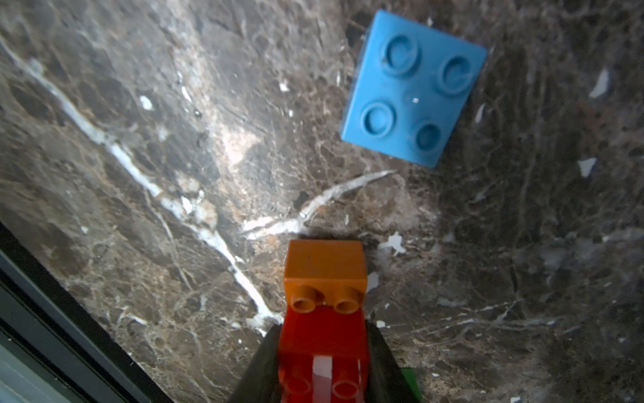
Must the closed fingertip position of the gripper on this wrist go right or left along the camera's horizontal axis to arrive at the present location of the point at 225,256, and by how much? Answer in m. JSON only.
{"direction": "left", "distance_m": 0.047}

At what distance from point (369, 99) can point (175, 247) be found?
10.8cm

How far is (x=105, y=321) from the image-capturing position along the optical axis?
13.4 cm

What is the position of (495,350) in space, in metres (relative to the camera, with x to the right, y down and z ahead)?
(0.105, 0.079, 0.134)

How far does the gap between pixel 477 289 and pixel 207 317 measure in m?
0.148

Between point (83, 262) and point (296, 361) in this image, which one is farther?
point (83, 262)

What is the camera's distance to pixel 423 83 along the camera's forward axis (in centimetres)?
6.4

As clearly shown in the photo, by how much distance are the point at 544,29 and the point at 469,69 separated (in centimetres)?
4.2

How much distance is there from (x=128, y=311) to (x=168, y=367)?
49mm

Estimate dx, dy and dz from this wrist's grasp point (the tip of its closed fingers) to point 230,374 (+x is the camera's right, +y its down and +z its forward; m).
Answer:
(-0.059, 0.053, 0.055)

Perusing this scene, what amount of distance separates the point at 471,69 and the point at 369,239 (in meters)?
0.069

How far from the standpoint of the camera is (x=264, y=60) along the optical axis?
0.080 meters

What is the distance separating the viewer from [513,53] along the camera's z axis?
77 millimetres

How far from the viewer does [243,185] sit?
0.321 feet

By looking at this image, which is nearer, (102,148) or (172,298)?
(102,148)

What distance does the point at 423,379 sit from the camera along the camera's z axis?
146 millimetres

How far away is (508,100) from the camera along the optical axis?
8.2 cm

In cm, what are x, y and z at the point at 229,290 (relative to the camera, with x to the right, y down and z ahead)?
(-4.8, 4.2, 12.2)

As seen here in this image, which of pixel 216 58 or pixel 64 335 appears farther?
pixel 64 335

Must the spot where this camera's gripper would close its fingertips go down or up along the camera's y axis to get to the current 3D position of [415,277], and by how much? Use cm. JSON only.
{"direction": "up", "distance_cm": 1.8}

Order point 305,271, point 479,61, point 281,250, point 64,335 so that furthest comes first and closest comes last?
point 64,335, point 281,250, point 305,271, point 479,61

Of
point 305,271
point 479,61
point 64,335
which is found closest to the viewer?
point 479,61

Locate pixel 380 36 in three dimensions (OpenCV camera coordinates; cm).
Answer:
(1.7, -4.2, 6.0)

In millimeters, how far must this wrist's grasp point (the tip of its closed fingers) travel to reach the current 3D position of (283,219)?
49

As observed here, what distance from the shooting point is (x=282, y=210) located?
102 millimetres

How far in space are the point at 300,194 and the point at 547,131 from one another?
9.9 centimetres

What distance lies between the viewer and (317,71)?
81 mm
